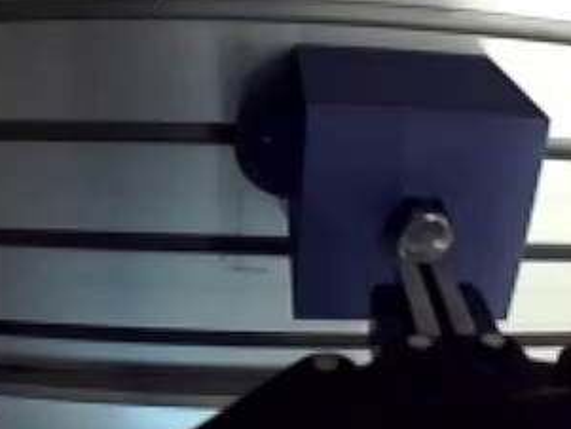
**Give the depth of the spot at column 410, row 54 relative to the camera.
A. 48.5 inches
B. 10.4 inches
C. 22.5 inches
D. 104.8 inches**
B.

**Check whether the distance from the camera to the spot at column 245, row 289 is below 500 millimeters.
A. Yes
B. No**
A.

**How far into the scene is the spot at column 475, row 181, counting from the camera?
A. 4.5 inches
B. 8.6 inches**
B.

